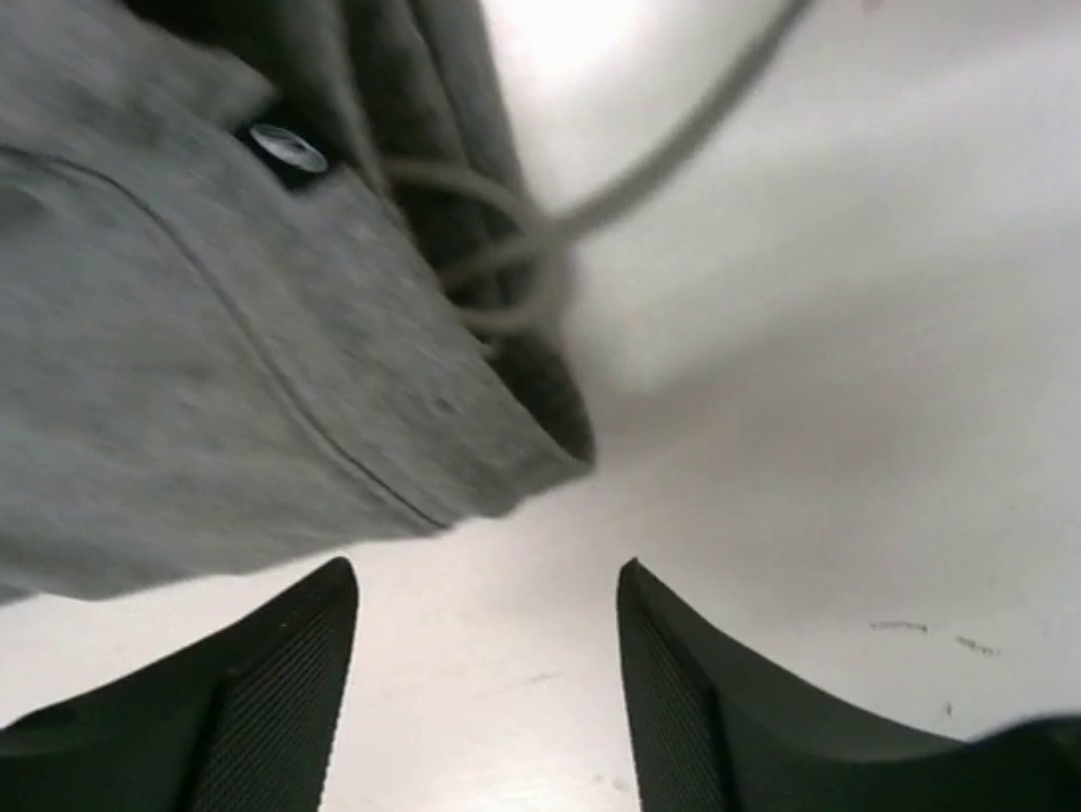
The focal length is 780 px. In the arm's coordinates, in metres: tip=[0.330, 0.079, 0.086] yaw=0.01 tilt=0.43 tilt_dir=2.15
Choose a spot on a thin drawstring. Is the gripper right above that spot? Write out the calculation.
Thin drawstring: pixel (541, 238)
Spot straight below the gripper: (543, 452)
Offset right in the image ≈ -0.007 m
Offset up in the image ≈ 0.047 m
Image right, in the arm's axes = (cos(yaw), sin(yaw)) = (cos(0.01), sin(0.01)) = (1.000, 0.010)
Image up, in the arm's axes = (-sin(yaw), cos(yaw)) = (-0.010, 1.000)
Move = offset right × image right + offset up × image up = -0.007 × (1.000, 0.010) + 0.047 × (-0.010, 1.000) = (-0.007, 0.047) m
Target = tip + move = (0.330, 0.079) + (-0.007, 0.047) = (0.323, 0.126) m
Distance to move = √((-0.007)² + 0.047²) = 0.048 m
Lined up (within 0.02 m)? 0.048 ≥ 0.02, so no
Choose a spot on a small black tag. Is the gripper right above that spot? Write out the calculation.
Small black tag: pixel (288, 144)
Spot straight below the gripper: (543, 452)
Offset right in the image ≈ -0.040 m
Offset up in the image ≈ 0.073 m
Image right, in the arm's axes = (cos(yaw), sin(yaw)) = (cos(0.01), sin(0.01)) = (1.000, 0.010)
Image up, in the arm's axes = (-sin(yaw), cos(yaw)) = (-0.010, 1.000)
Move = offset right × image right + offset up × image up = -0.040 × (1.000, 0.010) + 0.073 × (-0.010, 1.000) = (-0.041, 0.073) m
Target = tip + move = (0.330, 0.079) + (-0.041, 0.073) = (0.289, 0.152) m
Distance to move = √((-0.041)² + 0.073²) = 0.084 m
Lined up (within 0.02 m)? 0.084 ≥ 0.02, so no
